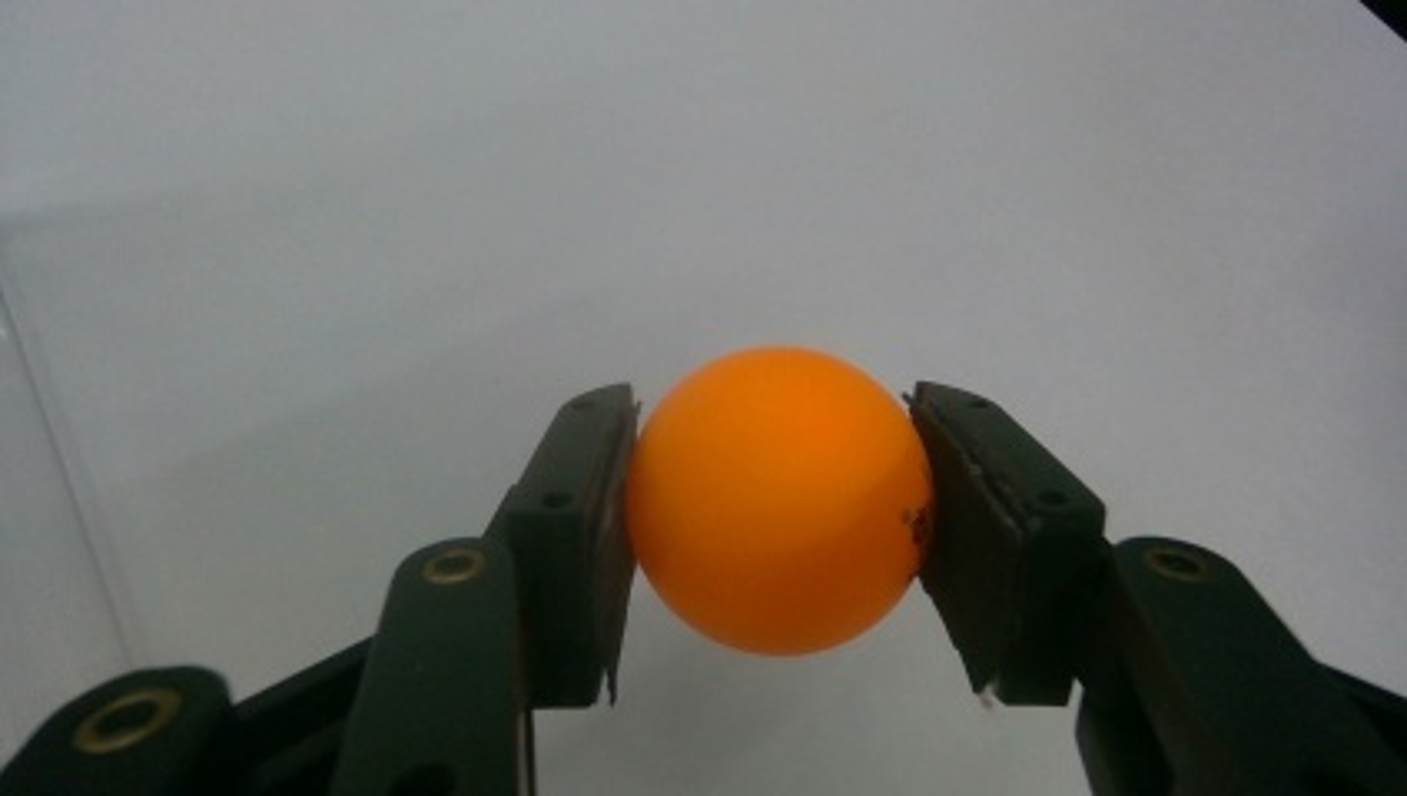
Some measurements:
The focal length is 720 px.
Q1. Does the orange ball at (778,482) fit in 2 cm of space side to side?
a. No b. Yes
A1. a.

